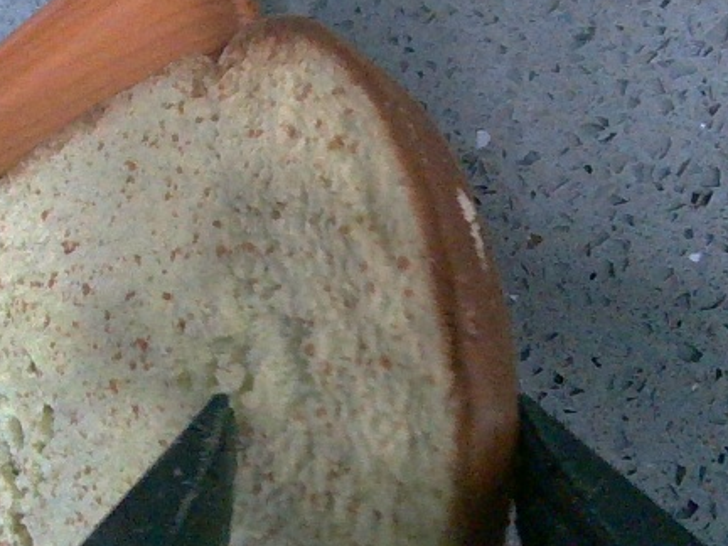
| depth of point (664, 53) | 4.6 inches |
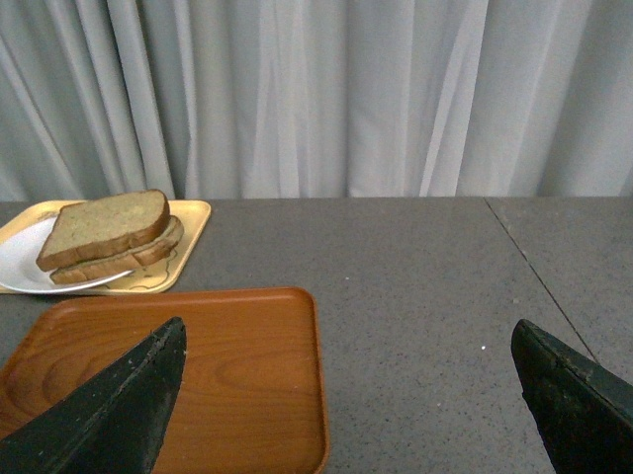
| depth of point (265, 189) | 26.6 inches |
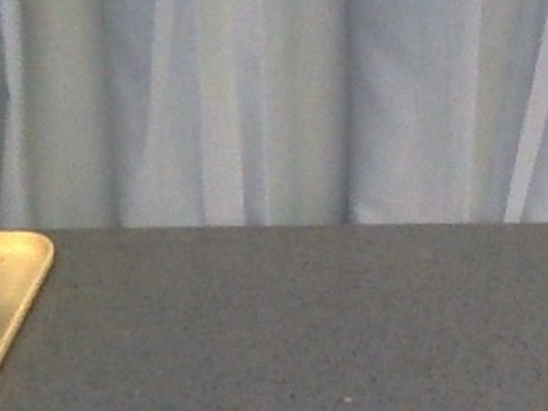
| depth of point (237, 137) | 26.0 inches |
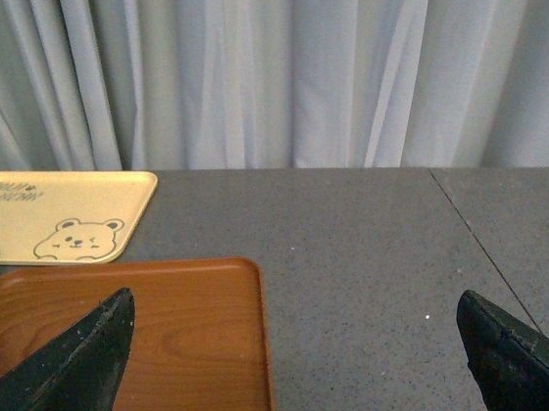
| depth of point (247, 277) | 17.9 inches |
